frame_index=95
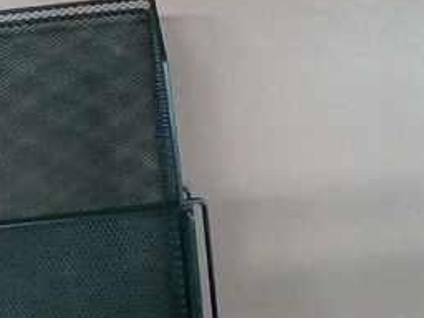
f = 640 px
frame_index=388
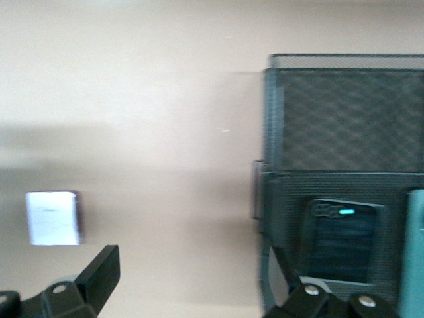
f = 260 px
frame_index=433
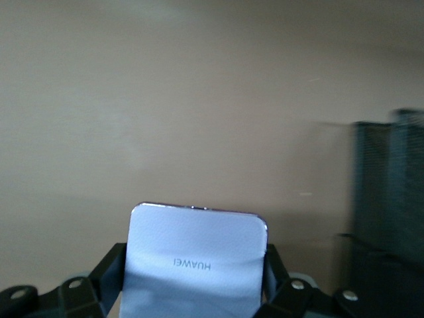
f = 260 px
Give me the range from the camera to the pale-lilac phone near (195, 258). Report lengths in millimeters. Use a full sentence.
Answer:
As far as I can tell, the pale-lilac phone near (195, 258) is 136 millimetres from the camera.
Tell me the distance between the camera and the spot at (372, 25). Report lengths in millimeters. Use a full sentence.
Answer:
The z-distance from the camera to the spot at (372, 25) is 317 millimetres.
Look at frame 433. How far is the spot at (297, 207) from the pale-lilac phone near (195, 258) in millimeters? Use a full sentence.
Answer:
The actual distance between the spot at (297, 207) and the pale-lilac phone near (195, 258) is close to 196 millimetres.
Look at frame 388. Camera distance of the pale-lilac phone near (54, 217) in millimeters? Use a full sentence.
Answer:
The camera depth at the pale-lilac phone near (54, 217) is 396 millimetres.
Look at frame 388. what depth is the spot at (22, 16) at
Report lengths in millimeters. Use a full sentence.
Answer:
The range from the camera to the spot at (22, 16) is 388 millimetres.
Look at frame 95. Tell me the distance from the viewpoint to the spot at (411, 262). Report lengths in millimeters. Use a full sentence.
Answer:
As far as I can tell, the spot at (411, 262) is 550 millimetres from the camera.
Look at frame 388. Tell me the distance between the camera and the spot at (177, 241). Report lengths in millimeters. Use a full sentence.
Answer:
Along the camera's viewing axis, the spot at (177, 241) is 405 millimetres out.
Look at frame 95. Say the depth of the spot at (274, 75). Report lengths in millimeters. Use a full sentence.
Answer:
As far as I can tell, the spot at (274, 75) is 520 millimetres from the camera.
